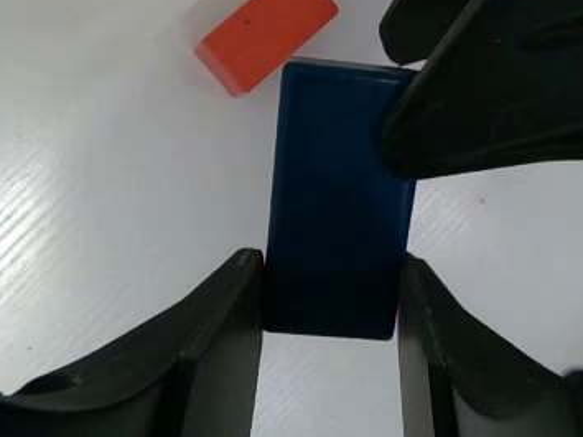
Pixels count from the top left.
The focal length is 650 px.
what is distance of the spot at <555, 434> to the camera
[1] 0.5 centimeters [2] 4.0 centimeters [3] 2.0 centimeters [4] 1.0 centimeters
2
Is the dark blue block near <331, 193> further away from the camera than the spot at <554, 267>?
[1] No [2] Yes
1
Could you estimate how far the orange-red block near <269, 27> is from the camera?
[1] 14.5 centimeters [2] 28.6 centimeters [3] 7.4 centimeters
2
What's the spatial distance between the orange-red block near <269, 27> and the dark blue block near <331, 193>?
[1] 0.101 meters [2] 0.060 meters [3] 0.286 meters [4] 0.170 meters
4
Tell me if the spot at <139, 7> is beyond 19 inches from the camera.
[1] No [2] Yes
1
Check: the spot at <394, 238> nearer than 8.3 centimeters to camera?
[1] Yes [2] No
2
